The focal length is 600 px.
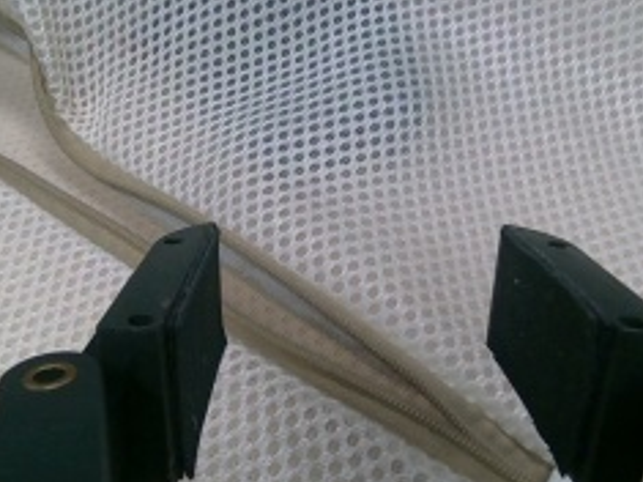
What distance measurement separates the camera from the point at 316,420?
0.436 feet

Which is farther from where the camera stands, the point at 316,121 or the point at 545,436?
the point at 316,121

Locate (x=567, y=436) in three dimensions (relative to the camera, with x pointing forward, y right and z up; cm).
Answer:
(8.0, 3.3, -2.6)

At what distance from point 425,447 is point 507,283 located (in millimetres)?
48

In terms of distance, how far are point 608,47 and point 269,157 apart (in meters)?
0.108

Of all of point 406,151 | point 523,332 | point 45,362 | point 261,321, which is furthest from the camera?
point 406,151

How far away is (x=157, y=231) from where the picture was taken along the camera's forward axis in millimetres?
160

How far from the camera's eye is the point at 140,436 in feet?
0.239

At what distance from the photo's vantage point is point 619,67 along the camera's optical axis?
18.2 cm

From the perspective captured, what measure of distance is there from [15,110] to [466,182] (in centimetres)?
14.2

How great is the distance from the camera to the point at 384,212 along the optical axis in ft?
0.528

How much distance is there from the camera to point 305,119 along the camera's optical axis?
176mm

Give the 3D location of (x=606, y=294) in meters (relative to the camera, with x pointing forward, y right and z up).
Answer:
(0.080, 0.038, -0.007)

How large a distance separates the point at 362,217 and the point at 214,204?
0.041 meters

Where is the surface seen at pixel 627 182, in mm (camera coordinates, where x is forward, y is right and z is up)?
(167, 85, 16)

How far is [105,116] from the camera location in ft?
0.599

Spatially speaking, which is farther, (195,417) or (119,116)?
(119,116)

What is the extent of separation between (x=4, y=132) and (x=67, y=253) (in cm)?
5.4

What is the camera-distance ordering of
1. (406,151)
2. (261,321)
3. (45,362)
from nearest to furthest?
(45,362)
(261,321)
(406,151)

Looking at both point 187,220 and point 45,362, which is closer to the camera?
point 45,362

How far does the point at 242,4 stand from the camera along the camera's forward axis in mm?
183

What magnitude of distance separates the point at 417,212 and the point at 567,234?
0.130 feet

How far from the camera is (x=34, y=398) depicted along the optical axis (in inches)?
2.46
